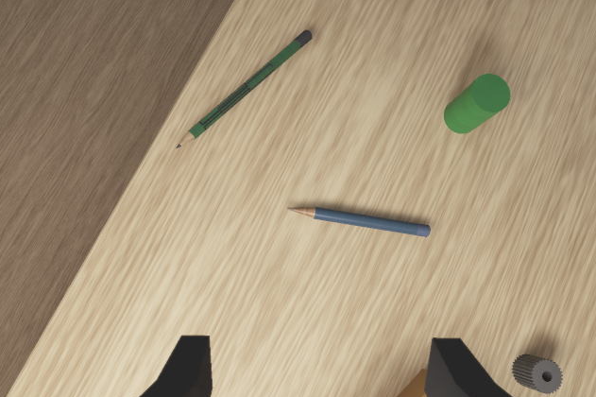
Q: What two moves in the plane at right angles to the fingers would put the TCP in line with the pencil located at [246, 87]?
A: About 4.1 cm left and 6.5 cm up.
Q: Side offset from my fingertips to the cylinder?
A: Around 12.4 cm right.
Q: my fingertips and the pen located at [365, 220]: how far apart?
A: The pen located at [365, 220] is 20.5 cm away.
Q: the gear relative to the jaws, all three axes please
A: The move is 16.6 cm right, 12.1 cm down and 14.2 cm forward.
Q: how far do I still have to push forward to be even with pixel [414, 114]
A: Around 25.1 cm forward.
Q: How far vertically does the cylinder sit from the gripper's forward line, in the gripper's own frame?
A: Approximately 5.6 cm up.
